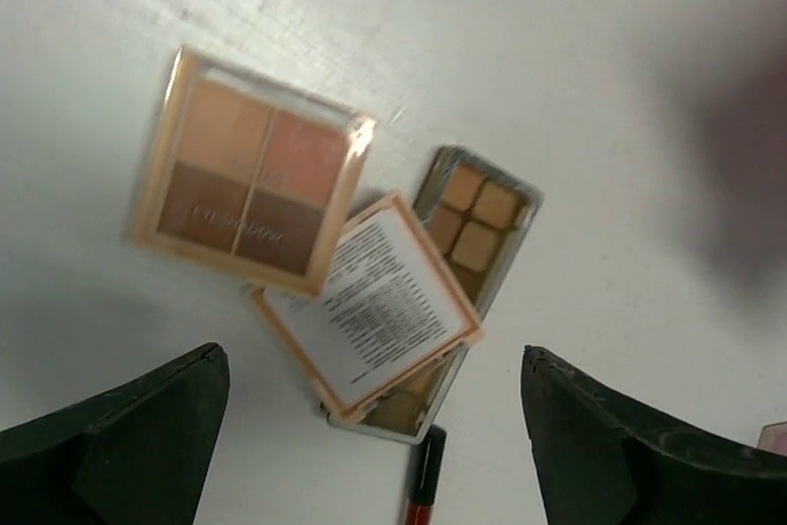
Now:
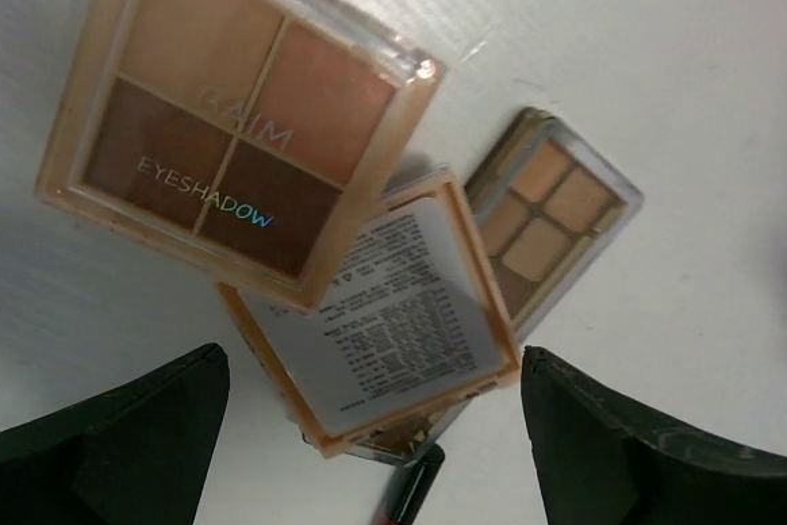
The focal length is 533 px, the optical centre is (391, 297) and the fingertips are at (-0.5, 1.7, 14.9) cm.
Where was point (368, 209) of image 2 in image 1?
[344, 222]
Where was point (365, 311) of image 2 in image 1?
[356, 299]
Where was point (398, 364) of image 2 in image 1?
[387, 338]
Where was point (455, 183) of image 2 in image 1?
[401, 197]
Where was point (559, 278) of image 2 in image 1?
[499, 265]
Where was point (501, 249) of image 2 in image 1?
[449, 248]
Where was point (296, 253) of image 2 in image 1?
[301, 259]
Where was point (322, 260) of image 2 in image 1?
[319, 263]
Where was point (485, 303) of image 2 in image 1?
[442, 281]
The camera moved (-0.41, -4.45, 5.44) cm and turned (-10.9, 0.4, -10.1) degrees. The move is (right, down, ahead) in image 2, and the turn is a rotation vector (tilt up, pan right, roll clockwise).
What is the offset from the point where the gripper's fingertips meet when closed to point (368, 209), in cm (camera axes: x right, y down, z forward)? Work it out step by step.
Same point in image 1: (344, 222)
Lens distortion: small
Without the rotation = (344, 222) rotated by (10.9, -0.4, 10.1) degrees = (362, 107)
Parallax in y = 107 − 209 = -102 px
Pixels from centre = 107 − 297 = -190 px
Depth = (focal length × move down − pixels from centre × move ahead) ÷ parallax = (533 × (-4.45) − (-190) × 5.44) ÷ (-102) = (-2371.85 − (-1033.6)) ÷ (-102) = -1338.25 ÷ (-102) = 13.1 cm
Right of the camera = (x − centre x) × depth ÷ focal length = (368 − 391) × 13.1 ÷ 533 = -0.6 cm
Down from the camera = (y − centre y) × depth ÷ focal length = (209 − 297) × 13.1 ÷ 533 = -2.2 cm
Offset = (right, down, depth) − fingertips = (-0.6, -2.2, 13.1) − (-0.5, 1.7, 14.9) = (-0.1, -3.9, -1.8) cm
Would closing now pinch that exact spot? no
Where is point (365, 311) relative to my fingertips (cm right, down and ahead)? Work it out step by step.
Same point in image 1: (356, 299)
Lens distortion: small
Without the rotation = (356, 299) rotated by (10.9, -0.4, 10.1) degrees = (361, 190)
Parallax in y = 190 − 311 = -121 px
Pixels from centre = 190 − 297 = -107 px
Depth = (focal length × move down − pixels from centre × move ahead) ÷ parallax = (533 × (-4.45) − (-107) × 5.44) ÷ (-121) = (-2371.85 − (-582.08)) ÷ (-121) = -1789.77 ÷ (-121) = 14.8 cm
Right of the camera = (x − centre x) × depth ÷ focal length = (365 − 391) × 14.8 ÷ 533 = -0.7 cm
Down from the camera = (y − centre y) × depth ÷ focal length = (311 − 297) × 14.8 ÷ 533 = 0.4 cm
Offset = (right, down, depth) − fingertips = (-0.7, 0.4, 14.8) − (-0.5, 1.7, 14.9) = (-0.2, -1.3, -0.1) cm
Would closing now pinch that exact spot? maybe
